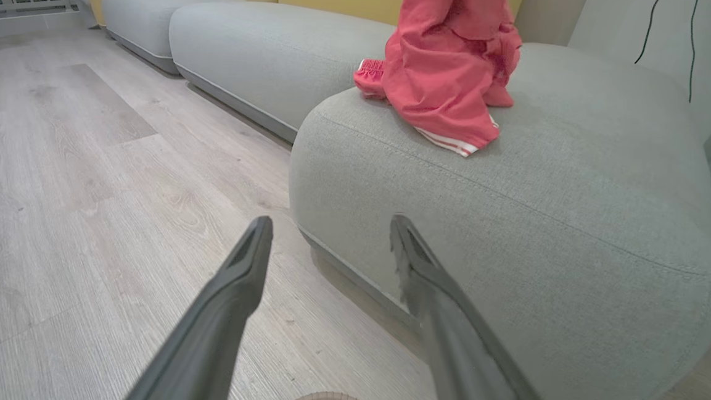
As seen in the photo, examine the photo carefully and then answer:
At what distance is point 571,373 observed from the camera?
331 millimetres

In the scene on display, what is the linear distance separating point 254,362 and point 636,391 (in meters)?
0.497

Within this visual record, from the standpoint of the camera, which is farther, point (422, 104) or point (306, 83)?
point (306, 83)

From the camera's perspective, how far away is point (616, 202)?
320 millimetres

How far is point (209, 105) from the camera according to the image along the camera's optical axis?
4.159ft

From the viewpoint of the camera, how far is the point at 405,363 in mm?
519

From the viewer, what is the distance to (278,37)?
867 millimetres

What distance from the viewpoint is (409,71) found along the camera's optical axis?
380 mm

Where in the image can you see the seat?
(532, 223)

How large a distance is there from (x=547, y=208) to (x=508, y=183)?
4.6 cm

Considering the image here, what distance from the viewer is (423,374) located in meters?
0.497

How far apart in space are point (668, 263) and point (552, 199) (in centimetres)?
11.4

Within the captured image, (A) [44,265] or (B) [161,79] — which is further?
(B) [161,79]

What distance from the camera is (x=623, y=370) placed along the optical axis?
0.310m

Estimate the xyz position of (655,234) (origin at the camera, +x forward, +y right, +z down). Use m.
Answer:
(0.299, 0.295, 0.035)

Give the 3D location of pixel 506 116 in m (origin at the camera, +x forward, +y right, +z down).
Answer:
(0.428, 0.212, -0.118)

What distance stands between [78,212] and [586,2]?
1854mm

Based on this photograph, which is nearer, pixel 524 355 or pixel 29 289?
pixel 524 355
